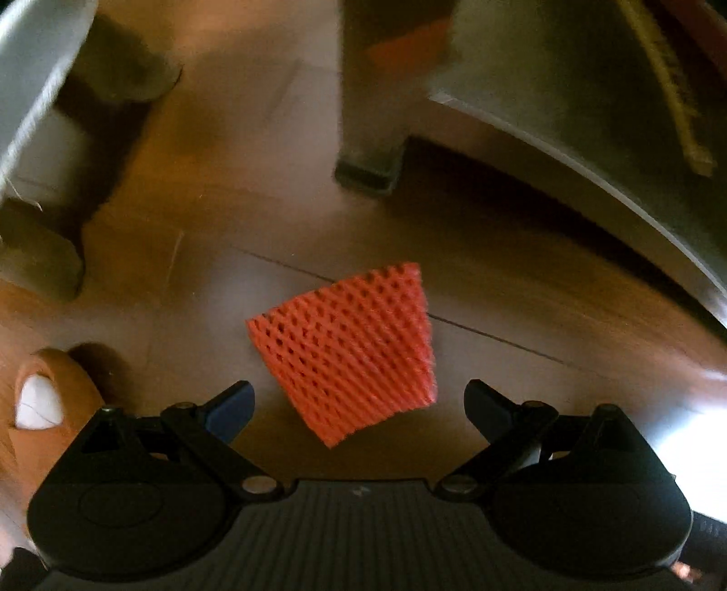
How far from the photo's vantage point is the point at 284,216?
0.207 m

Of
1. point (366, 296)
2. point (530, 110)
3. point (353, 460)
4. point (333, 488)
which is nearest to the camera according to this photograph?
point (333, 488)

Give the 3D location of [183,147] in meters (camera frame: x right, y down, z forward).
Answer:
(-0.125, -0.108, 0.198)

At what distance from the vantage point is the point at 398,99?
0.113 m

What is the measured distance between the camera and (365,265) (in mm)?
210

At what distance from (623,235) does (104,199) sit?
338mm

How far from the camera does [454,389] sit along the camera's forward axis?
0.716 ft

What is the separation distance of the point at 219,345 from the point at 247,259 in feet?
0.191

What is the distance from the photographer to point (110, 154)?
19.2 centimetres

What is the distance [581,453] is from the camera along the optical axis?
5.8cm

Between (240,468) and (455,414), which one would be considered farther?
(455,414)

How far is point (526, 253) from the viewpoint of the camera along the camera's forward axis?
220mm

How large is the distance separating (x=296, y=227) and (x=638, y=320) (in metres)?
0.298

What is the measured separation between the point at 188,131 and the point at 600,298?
0.340 metres

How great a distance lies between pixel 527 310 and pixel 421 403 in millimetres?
102

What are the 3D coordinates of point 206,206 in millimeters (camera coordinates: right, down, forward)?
(-101, -63, 201)

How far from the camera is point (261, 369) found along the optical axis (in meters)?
0.207

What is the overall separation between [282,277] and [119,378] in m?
0.145

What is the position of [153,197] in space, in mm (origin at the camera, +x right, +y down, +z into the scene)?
(-145, -73, 197)

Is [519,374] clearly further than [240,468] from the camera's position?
Yes

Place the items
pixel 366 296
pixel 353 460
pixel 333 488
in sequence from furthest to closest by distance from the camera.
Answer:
pixel 353 460 > pixel 366 296 > pixel 333 488

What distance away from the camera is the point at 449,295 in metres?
0.216

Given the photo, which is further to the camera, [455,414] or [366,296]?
[455,414]
